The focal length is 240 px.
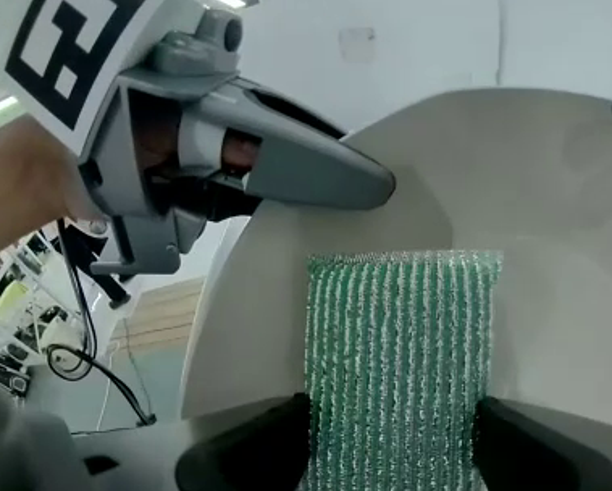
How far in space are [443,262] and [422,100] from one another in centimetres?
9.8

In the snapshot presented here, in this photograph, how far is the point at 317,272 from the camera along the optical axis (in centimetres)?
9.8

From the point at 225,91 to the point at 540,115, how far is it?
0.157 m

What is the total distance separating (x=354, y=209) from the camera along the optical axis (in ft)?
0.395

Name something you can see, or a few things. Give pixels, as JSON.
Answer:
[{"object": "green mesh scrubber", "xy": [396, 365]}]

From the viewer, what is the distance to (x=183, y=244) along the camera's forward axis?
14.6 centimetres

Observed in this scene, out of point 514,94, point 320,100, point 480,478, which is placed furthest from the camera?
point 320,100

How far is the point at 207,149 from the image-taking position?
0.098 m

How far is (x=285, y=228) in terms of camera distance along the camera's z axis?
132 mm

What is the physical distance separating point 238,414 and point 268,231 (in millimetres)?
86

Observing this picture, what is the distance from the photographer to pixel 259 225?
0.426ft

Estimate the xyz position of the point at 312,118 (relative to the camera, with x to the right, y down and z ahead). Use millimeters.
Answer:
(1, -76, 145)

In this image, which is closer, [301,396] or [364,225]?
[301,396]

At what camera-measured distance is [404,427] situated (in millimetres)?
63

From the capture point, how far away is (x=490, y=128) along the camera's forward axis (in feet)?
0.356

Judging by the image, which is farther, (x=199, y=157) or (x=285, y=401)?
(x=199, y=157)

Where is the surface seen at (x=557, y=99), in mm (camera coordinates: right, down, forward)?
(122, -87, 76)

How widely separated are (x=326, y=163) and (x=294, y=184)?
16 mm
